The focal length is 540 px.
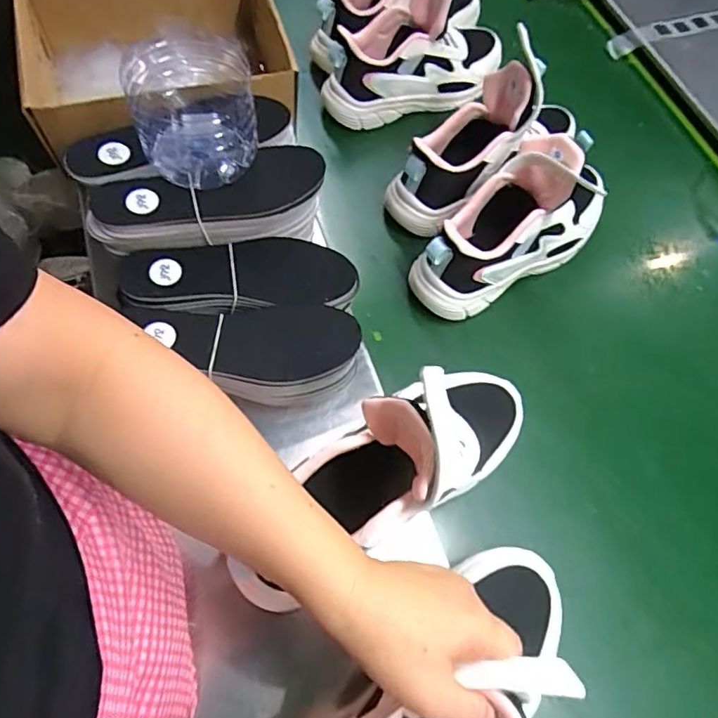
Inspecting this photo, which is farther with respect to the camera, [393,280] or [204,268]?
[393,280]

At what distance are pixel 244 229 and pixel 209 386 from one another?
9.34 inches

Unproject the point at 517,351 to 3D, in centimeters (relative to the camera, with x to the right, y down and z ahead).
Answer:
(16.8, -1.0, 56.9)

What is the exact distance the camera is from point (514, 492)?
52.1 cm

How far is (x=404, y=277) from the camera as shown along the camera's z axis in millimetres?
600

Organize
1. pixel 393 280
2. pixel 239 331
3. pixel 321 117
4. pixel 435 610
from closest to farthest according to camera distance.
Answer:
1. pixel 435 610
2. pixel 239 331
3. pixel 393 280
4. pixel 321 117

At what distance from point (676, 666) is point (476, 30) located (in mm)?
773

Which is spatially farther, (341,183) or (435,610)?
(341,183)

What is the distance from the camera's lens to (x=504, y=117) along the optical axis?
575 millimetres

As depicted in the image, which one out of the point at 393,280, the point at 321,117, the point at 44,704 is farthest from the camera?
the point at 321,117

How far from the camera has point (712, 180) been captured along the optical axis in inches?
28.35

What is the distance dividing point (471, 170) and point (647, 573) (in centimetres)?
41.8

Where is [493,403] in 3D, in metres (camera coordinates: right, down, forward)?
(0.116, 0.037, 0.469)

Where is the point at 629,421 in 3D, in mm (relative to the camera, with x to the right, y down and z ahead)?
(268, 60, 540)

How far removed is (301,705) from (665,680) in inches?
11.87

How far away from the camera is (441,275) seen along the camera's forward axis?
20.87 inches

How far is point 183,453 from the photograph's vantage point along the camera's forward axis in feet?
0.897

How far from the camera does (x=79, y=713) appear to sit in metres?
0.256

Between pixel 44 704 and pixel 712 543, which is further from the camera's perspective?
pixel 712 543

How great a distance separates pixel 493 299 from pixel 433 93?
11.95 inches

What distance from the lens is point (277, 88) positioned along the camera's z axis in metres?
0.521

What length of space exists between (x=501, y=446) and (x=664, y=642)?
8.42 inches

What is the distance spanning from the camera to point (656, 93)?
2.464 ft
